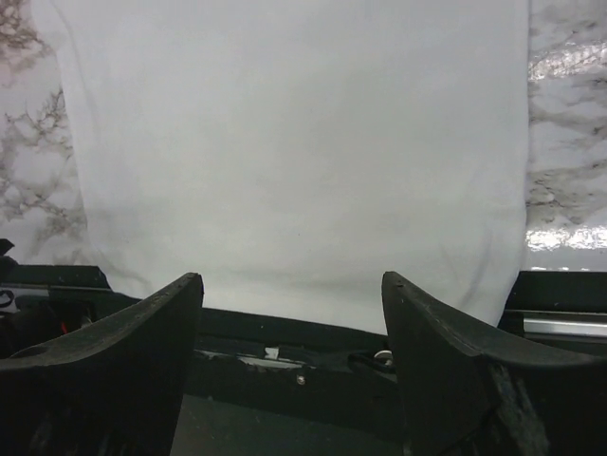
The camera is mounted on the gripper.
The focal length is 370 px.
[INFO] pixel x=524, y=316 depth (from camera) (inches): 10.6
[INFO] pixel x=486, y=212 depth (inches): 10.4
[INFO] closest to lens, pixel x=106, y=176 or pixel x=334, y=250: pixel x=334, y=250
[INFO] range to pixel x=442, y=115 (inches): 10.4
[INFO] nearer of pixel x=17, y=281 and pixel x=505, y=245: pixel x=505, y=245
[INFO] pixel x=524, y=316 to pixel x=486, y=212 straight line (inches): 3.2
